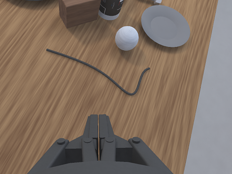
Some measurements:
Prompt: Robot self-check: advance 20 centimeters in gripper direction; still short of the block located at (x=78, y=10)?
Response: Yes

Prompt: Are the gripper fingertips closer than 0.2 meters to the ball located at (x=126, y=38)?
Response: No

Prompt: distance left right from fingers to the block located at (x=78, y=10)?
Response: Left: 1.7 inches

